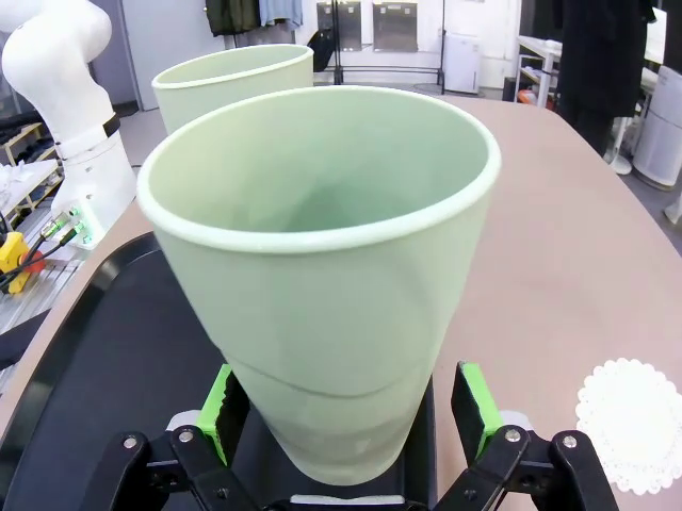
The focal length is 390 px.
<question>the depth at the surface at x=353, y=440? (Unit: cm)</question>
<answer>11.8</answer>
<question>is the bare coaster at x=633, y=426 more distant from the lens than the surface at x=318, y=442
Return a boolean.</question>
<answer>True</answer>
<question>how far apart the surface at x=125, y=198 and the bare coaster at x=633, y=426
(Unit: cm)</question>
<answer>68.5</answer>
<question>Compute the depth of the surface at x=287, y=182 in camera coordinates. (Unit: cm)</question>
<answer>13.1</answer>
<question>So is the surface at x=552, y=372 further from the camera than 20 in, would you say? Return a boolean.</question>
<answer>False</answer>
